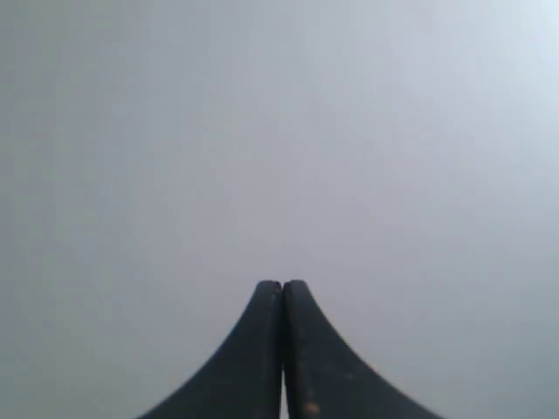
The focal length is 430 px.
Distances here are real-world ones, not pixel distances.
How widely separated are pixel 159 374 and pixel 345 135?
17.85 inches

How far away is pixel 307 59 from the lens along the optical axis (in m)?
0.658

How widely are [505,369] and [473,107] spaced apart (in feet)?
1.350

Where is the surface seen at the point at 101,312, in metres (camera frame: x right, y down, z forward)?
(-0.260, 0.179, 0.640)

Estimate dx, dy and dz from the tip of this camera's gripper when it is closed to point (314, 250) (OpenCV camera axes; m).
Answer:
(0.053, 0.058, 0.541)

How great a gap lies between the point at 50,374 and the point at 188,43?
525 millimetres

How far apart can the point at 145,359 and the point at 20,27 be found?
51.7 cm

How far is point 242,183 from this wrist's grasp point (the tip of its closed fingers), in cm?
53.9

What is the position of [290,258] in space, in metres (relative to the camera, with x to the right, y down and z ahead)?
(0.018, 0.103, 0.658)

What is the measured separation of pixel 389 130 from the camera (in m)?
0.669

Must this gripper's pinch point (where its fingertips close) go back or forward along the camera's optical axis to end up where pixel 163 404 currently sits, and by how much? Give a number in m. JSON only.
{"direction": "back", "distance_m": 0.057}

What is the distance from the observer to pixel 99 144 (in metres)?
0.640

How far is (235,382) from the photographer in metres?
0.070

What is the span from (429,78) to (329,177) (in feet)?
0.717

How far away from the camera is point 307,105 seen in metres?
0.659

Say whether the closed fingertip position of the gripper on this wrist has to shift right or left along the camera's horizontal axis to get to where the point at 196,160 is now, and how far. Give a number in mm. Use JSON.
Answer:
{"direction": "left", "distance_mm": 125}

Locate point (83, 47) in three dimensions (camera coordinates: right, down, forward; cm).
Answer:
(-28.6, -21.1, 63.7)

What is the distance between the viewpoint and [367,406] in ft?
0.207

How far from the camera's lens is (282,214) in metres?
0.659

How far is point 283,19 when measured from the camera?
2.146ft

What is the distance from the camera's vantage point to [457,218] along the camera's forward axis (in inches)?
26.60

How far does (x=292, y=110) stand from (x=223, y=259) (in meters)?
0.250
